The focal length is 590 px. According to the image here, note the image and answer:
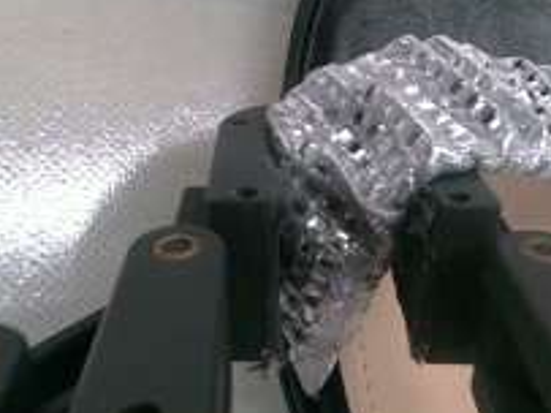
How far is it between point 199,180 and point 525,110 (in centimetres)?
6.1

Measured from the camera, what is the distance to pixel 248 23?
128 mm

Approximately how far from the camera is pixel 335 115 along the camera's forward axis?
0.096 metres

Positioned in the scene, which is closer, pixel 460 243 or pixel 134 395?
pixel 134 395

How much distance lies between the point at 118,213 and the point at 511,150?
68 millimetres

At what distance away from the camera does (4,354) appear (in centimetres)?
5.8

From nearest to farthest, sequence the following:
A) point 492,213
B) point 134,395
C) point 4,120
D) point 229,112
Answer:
point 134,395 → point 492,213 → point 4,120 → point 229,112

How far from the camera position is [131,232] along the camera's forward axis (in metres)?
0.107

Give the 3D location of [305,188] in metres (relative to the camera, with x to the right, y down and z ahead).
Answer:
(0.005, -0.003, 0.090)

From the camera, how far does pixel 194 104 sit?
118 mm

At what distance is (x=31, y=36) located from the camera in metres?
0.102

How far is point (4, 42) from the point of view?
0.327 feet

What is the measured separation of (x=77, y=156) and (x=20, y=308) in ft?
0.088

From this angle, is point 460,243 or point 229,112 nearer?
point 460,243

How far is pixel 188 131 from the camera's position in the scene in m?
0.116

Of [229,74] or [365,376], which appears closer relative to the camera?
[365,376]

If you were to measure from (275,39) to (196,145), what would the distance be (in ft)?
0.104

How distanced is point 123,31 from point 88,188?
0.032m

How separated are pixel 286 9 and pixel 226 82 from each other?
26 millimetres

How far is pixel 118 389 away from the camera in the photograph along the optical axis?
5.3 cm

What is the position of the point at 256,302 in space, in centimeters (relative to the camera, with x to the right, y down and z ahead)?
(-0.3, 1.3, 8.3)

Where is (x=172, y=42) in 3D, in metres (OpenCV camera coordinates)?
(-0.021, -0.033, 0.117)

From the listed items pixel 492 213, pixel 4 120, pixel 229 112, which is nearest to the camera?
pixel 492 213
